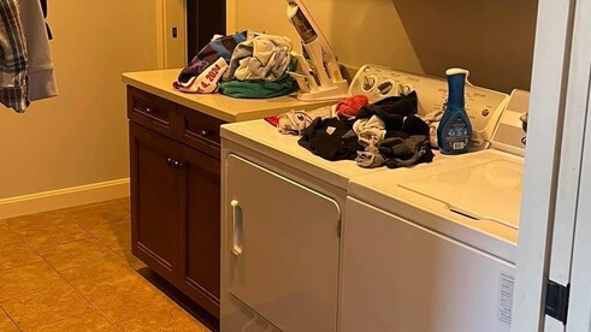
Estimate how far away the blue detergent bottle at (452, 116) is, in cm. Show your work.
Endpoints: (454, 68), (454, 154)
Physical span ~ 25.5 cm
Span in the image = 154 - 68 = 86 px
Focal length ~ 760 px
Depth = focal length * physical span / span in the image = 760 * 25.5 / 86 = 225.3 cm
